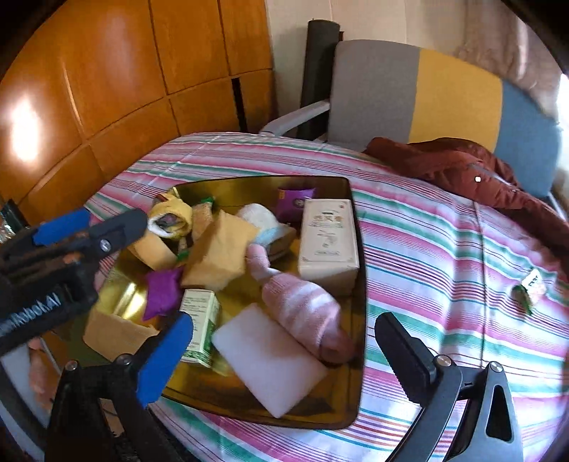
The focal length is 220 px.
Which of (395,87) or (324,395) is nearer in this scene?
(324,395)

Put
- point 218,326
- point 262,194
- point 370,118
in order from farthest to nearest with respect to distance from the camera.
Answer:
point 370,118 > point 262,194 > point 218,326

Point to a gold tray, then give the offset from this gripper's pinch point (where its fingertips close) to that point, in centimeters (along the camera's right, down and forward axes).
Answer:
(360, 249), offset (6.8, -3.6, 6.1)

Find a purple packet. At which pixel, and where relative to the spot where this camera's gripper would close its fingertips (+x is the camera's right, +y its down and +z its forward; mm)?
(161, 290), offset (-129, 8, 73)

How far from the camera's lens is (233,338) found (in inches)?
6.99

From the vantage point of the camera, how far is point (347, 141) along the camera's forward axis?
89.3 cm

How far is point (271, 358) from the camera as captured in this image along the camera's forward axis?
16.3 cm

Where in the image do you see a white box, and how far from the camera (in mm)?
[329,238], 201 mm

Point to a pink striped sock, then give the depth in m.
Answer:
(302,301), 0.158 m

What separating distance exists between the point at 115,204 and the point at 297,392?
0.550m

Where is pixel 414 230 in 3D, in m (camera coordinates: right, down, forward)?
(0.182, -0.025, 0.264)

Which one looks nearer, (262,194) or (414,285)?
(414,285)

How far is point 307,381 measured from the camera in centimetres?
14.7

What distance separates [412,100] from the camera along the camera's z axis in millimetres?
605

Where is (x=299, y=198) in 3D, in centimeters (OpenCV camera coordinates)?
(2.0, -6.5, 27.6)

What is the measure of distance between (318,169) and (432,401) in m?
0.394

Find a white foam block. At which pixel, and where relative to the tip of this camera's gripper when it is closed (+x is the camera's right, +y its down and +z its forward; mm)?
(270, 355), offset (-12, 51, 35)

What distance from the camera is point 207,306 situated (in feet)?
0.618

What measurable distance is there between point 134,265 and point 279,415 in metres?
0.251

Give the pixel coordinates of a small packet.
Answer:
(530, 284)

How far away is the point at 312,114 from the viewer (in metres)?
0.758

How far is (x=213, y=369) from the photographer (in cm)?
17.9

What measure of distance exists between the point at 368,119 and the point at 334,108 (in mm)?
170
